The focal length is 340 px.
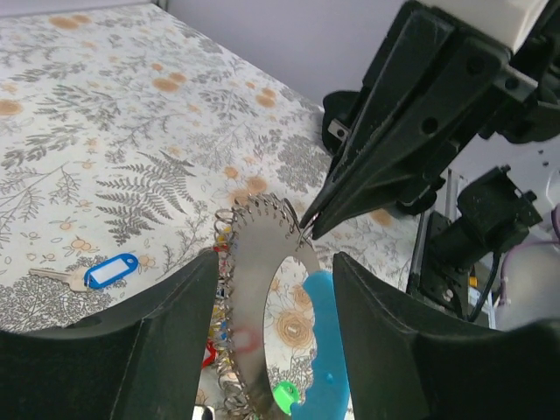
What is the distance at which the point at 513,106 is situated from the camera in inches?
6.91

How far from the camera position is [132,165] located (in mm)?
405

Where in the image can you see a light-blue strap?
(319, 350)

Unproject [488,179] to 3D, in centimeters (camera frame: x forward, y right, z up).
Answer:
(42.5, 26.0, 4.4)

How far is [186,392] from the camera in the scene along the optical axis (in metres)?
0.10

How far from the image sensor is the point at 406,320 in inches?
2.97

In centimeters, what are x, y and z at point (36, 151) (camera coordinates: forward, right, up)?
(36.5, -26.7, 6.8)

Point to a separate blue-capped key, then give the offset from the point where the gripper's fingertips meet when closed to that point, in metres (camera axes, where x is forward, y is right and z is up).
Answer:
[111,269], offset (0.159, -0.152, -0.032)

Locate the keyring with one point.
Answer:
(253, 289)

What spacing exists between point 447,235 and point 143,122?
0.46m

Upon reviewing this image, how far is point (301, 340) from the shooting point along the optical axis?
1.103 ft

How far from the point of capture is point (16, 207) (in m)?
0.32

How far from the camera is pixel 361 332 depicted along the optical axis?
99mm

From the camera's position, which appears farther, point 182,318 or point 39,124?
point 39,124

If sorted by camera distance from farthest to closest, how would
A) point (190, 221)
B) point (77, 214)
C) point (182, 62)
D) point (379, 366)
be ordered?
point (182, 62) → point (190, 221) → point (77, 214) → point (379, 366)

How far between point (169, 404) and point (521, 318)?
1.825 ft

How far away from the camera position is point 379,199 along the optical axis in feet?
0.69

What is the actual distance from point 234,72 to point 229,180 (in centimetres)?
32.5

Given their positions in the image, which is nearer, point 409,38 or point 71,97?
point 409,38

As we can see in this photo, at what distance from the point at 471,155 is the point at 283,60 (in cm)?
45.8
